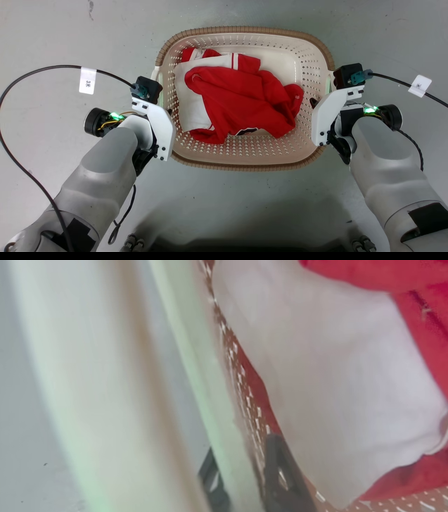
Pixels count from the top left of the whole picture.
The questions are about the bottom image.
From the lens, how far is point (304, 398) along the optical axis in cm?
15.0

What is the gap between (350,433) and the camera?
0.472ft

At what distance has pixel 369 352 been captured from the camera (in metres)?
0.134

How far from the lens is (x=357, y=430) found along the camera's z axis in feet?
0.468

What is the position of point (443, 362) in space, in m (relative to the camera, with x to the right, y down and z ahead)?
(0.084, -0.010, 0.126)

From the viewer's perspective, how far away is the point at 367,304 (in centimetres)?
13.1

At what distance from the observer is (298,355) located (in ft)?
0.487

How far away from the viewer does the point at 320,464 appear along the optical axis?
0.152 m

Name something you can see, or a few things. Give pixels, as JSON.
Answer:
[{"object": "wall", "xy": [237, 414]}]

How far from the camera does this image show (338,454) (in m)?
0.148
